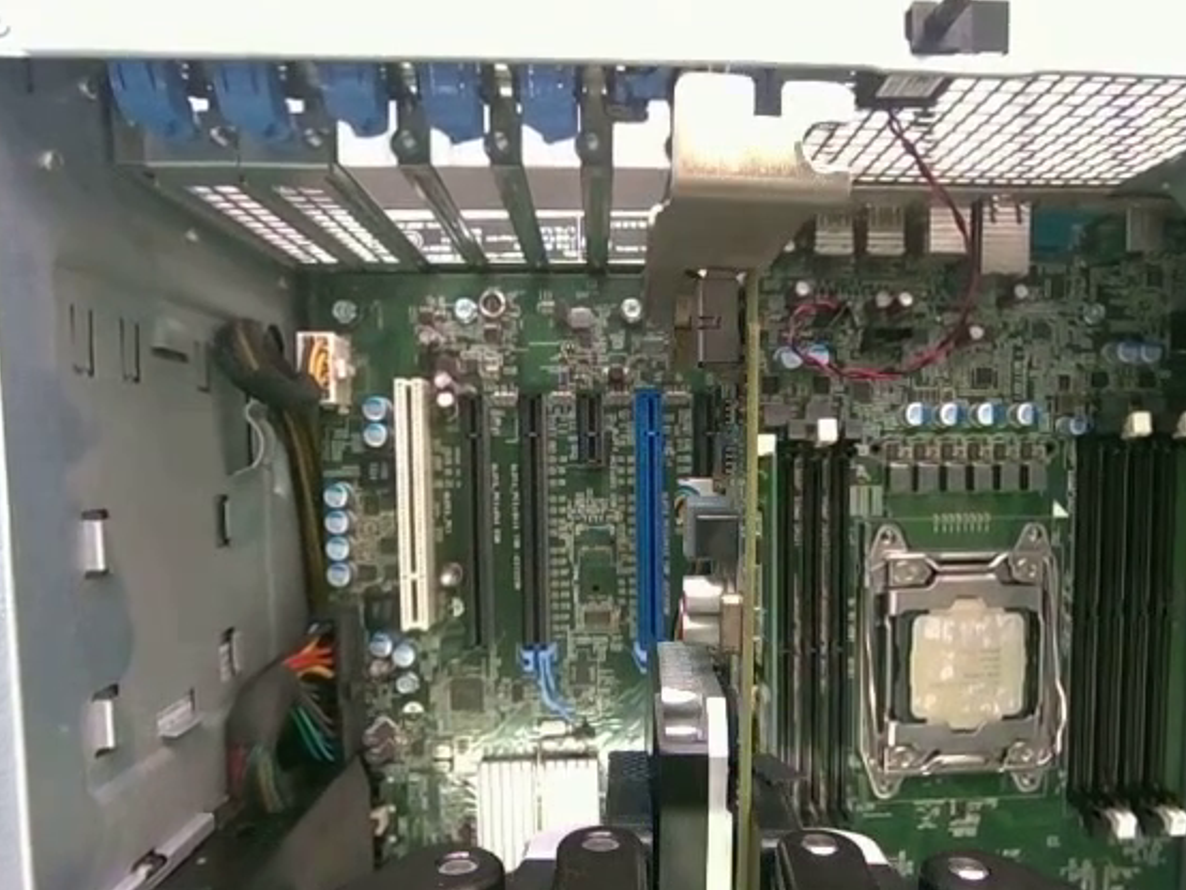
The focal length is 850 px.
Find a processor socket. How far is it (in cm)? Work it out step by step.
Location: (968, 655)
Opposite edges: (959, 554), (962, 772)
Size in the image = √((962 − 959)² + (772 − 554)²) = 218 px
Actual size ≈ 8.2 cm
Depth = focal length × actual size / size in the image = 850 × 8.2 / 218 = 32.0 cm
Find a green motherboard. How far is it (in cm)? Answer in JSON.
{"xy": [572, 548], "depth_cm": 30.3}
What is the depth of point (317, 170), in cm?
18.8
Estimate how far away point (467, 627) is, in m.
0.299
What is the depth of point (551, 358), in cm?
29.9
